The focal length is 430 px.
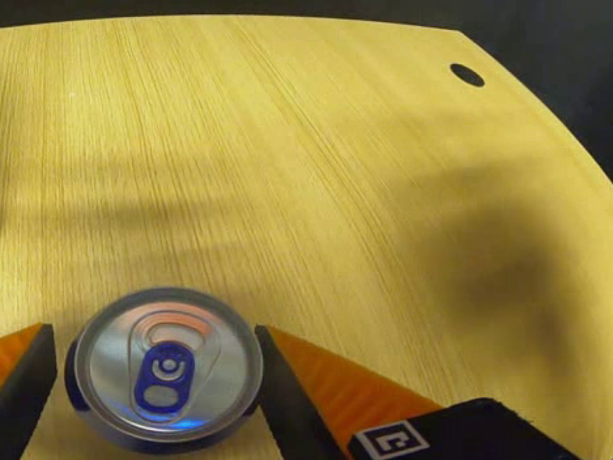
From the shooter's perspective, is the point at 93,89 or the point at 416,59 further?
the point at 416,59

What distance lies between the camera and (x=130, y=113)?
0.293m

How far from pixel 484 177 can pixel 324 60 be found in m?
0.218

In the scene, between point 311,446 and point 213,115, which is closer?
point 311,446

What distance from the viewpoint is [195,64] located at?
1.160 feet

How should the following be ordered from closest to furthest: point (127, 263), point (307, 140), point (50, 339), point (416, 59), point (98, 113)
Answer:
point (50, 339)
point (127, 263)
point (98, 113)
point (307, 140)
point (416, 59)

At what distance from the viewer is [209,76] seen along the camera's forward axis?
0.351 metres

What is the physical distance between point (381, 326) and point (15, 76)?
368 millimetres

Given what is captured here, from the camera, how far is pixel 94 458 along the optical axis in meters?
0.159

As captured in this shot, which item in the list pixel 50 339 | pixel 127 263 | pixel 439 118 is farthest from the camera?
pixel 439 118

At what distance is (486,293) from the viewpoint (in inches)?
12.06

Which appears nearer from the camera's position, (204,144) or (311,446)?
(311,446)

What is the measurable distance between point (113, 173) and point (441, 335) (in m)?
0.259

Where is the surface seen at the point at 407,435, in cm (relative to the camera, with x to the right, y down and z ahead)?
(2.8, 5.3, 8.5)

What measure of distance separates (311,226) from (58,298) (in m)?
0.170

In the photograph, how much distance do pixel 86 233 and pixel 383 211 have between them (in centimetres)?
21.2

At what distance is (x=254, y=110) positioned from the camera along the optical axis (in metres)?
0.341

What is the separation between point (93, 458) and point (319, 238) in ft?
0.664

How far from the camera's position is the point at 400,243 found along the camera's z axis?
30.4cm

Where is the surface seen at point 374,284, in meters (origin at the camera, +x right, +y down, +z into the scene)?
(0.047, 0.041, 0.277)

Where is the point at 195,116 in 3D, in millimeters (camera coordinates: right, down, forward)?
(-86, -102, 314)

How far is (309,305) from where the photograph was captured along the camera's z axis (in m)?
0.253

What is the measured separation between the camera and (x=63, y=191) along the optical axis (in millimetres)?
235
